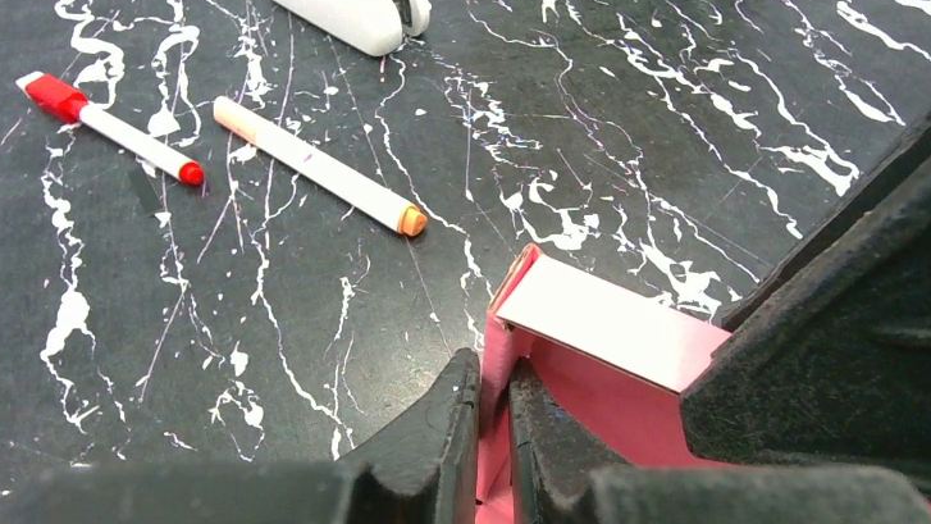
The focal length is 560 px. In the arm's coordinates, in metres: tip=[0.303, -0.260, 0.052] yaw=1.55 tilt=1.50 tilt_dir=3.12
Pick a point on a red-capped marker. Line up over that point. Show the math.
Red-capped marker: pixel (50, 92)
Where the gripper would land: (493, 369)
Gap right in the picture ≈ -0.205 m
Gap up in the picture ≈ 0.153 m
Picture right, in the arm's axes = (cos(yaw), sin(yaw)) = (cos(1.55), sin(1.55)) = (0.021, 1.000)
Picture up, in the arm's axes = (-sin(yaw), cos(yaw)) = (-1.000, 0.021)
Move = gap right * picture right + gap up * picture up = -0.205 * (0.021, 1.000) + 0.153 * (-1.000, 0.021) = (-0.157, -0.202) m
Goal = tip + move = (0.303, -0.260) + (-0.157, -0.202) = (0.146, -0.462) m
Length of the move = sqrt((-0.157)^2 + (-0.202)^2) = 0.256 m
Lined up before moving (within 0.02 m)? 0.256 >= 0.02, so no
